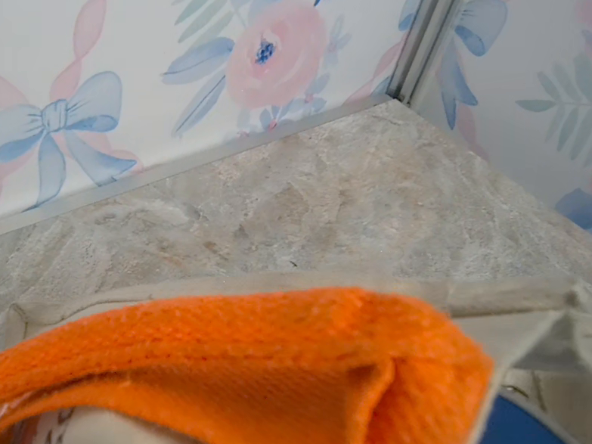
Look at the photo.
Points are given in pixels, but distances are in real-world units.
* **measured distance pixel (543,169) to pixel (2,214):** 63.0 centimetres
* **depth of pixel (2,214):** 45.6 centimetres
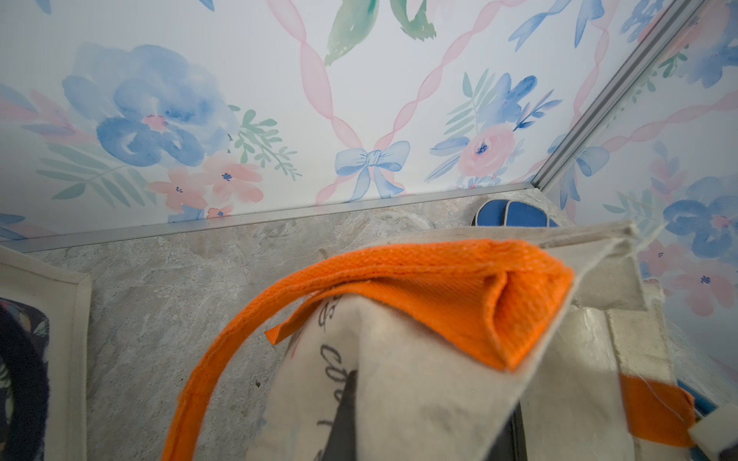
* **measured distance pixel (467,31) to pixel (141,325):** 54.2 centimetres
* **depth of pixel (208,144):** 34.1 centimetres
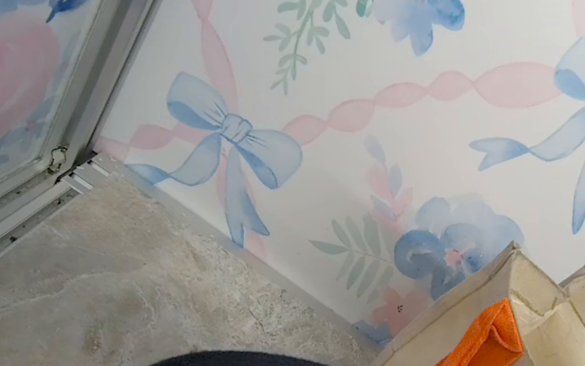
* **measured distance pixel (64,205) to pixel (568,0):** 48.0 centimetres
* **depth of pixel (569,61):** 43.7 centimetres
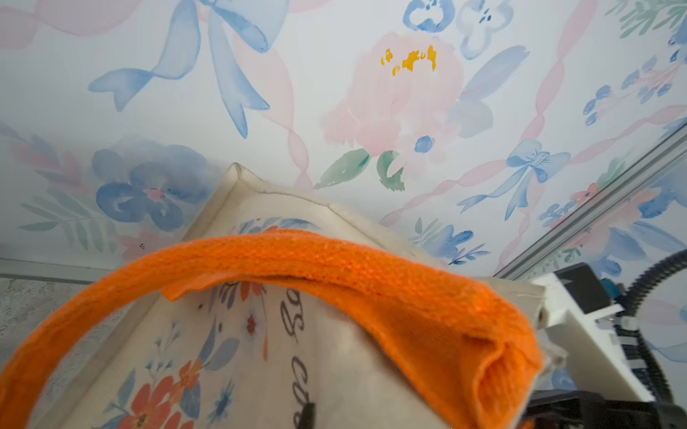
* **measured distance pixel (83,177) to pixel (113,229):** 7.7 centimetres
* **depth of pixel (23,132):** 29.4 centimetres
